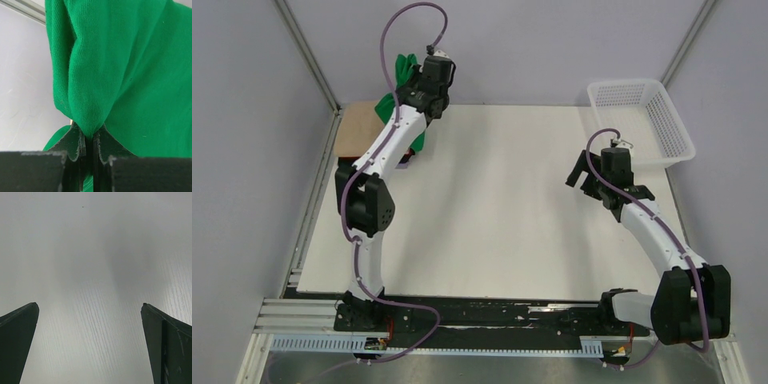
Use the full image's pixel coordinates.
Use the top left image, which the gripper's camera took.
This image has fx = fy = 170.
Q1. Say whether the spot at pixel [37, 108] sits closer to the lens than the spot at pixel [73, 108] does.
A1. No.

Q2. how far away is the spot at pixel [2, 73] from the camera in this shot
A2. Approximately 41.6 centimetres.

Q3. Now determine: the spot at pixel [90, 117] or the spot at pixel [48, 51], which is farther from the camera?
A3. The spot at pixel [48, 51].

